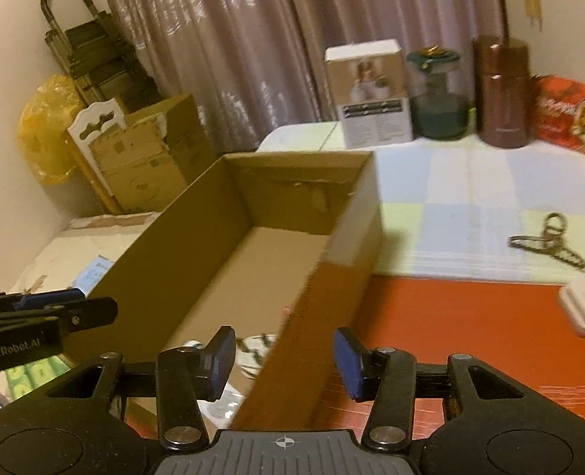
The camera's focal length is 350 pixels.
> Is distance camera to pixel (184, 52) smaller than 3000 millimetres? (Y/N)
Y
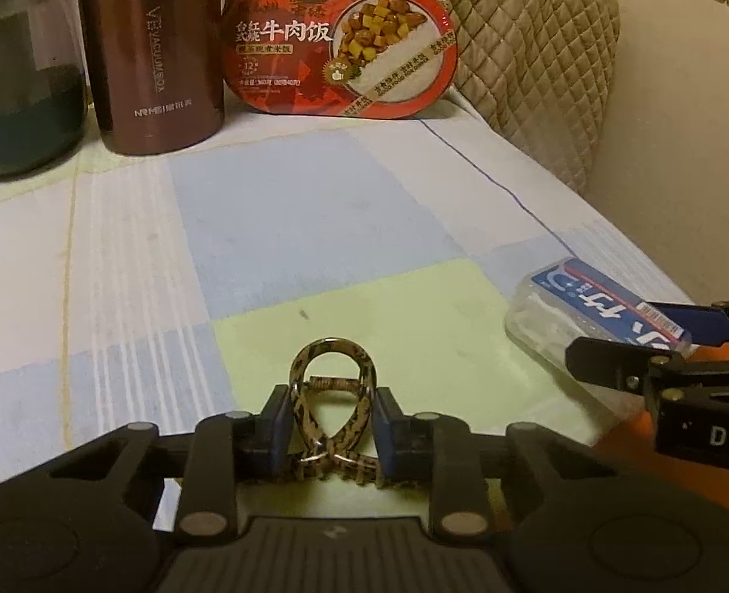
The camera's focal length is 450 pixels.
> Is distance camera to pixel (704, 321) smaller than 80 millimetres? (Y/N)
N
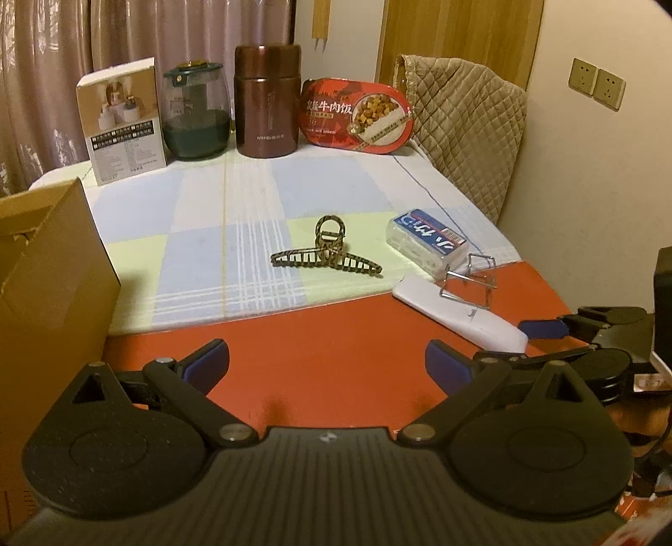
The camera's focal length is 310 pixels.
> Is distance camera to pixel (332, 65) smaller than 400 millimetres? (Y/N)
N
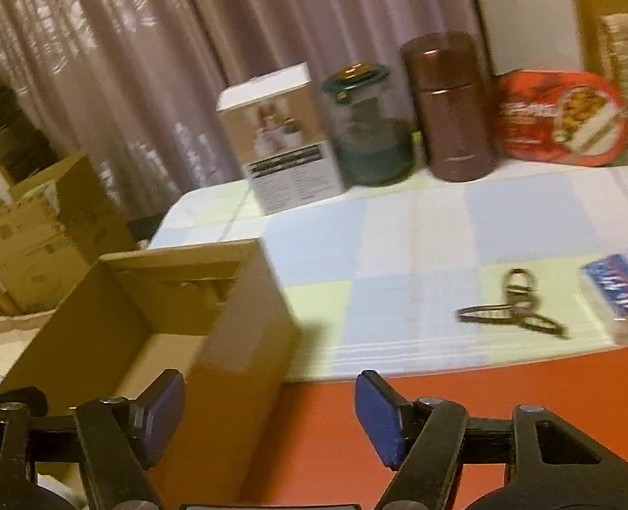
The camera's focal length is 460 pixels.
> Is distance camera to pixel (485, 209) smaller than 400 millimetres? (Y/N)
N
